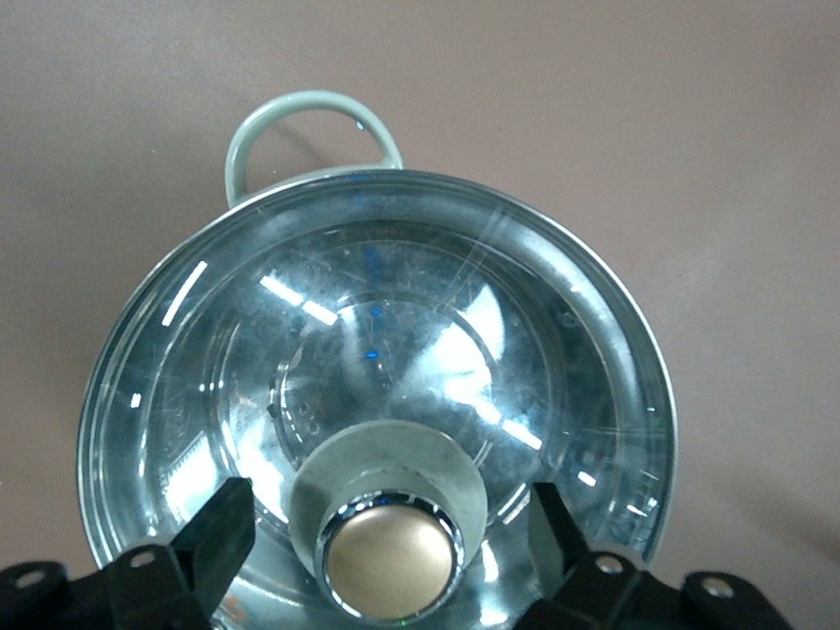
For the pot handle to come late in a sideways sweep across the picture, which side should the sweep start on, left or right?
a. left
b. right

b

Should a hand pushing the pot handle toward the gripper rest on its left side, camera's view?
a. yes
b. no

a

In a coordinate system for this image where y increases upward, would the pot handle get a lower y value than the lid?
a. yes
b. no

b

